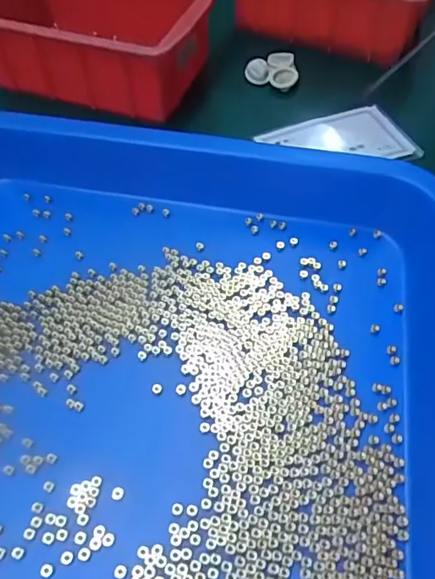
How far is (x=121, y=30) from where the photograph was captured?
0.394 m

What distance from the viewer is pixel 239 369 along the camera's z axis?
22.7 centimetres

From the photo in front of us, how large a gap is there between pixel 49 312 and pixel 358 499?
0.164 metres

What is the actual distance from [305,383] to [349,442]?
0.032 meters

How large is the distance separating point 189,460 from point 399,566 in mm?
88

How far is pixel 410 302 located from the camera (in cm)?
24.9

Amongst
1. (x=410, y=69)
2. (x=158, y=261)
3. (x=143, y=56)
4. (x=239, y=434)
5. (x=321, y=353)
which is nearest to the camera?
(x=239, y=434)

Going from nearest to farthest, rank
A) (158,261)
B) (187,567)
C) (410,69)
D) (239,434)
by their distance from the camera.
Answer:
(187,567)
(239,434)
(158,261)
(410,69)

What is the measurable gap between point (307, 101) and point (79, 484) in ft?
0.975

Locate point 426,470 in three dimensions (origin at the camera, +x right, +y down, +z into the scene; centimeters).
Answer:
(8.6, 7.4, 20.3)

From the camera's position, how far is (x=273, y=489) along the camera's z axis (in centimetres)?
19.6

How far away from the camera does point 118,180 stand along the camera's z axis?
0.971 ft

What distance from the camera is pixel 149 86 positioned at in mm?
319

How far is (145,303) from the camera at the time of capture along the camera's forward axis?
0.820 ft

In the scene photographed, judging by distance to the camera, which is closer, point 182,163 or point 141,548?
point 141,548

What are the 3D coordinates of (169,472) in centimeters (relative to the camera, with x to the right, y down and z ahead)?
(-1.9, 7.4, 20.1)

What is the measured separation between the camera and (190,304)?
24.9 cm

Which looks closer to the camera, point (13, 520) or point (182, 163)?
point (13, 520)

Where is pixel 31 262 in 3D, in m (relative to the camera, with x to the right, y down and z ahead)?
(-0.098, -0.014, 0.269)

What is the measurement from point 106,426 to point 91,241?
0.353ft

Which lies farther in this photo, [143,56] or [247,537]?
[143,56]

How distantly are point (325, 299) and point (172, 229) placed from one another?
9.4 centimetres

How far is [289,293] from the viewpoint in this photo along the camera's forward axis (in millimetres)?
252
